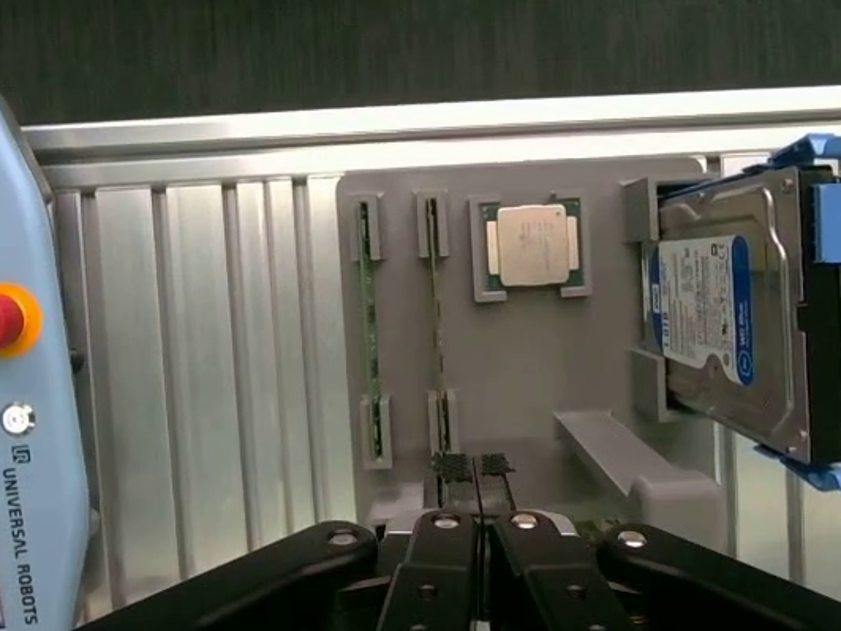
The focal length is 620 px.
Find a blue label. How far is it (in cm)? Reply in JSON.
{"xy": [740, 252], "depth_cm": 24.1}
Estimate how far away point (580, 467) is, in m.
0.354
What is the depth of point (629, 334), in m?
0.354
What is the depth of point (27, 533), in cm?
30.9
